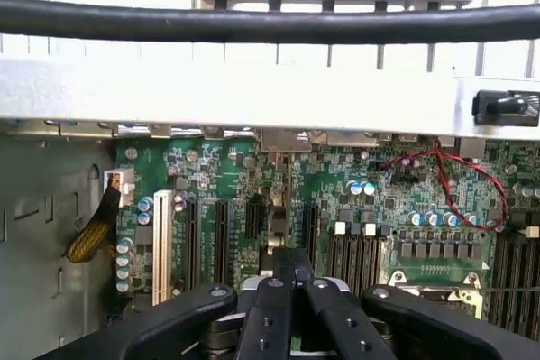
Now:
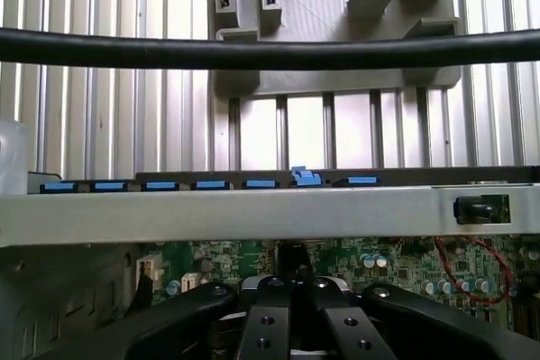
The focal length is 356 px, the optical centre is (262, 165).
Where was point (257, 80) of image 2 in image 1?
out of view
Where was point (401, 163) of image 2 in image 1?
hidden
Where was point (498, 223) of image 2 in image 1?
[524, 126]
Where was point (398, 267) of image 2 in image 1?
[385, 196]
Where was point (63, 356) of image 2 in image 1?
on the gripper
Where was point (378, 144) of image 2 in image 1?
[378, 64]
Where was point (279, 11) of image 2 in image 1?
out of view
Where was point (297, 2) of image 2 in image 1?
out of view
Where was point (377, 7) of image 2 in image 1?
out of view
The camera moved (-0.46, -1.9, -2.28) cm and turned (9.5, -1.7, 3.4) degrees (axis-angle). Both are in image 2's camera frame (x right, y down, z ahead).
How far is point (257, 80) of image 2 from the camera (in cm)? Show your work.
Same point in image 1: out of view, so can't triangulate
Estimated depth ≈ 28.4 cm
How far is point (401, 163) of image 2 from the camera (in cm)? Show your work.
Same point in image 1: hidden, so can't triangulate
Estimated depth ≈ 29.4 cm
